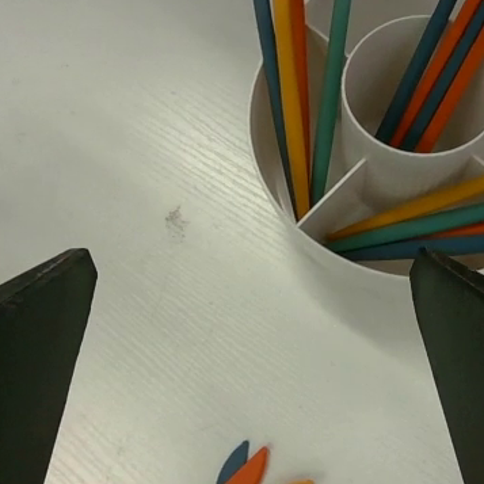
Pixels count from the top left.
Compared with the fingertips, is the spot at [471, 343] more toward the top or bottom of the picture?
The spot at [471, 343] is closer to the bottom edge than the fingertips.
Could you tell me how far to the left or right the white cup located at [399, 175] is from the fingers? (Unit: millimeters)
Probably 63mm right.
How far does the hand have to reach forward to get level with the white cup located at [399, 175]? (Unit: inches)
2.7in.
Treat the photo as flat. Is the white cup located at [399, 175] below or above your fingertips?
The white cup located at [399, 175] appears above the fingertips in the photo.
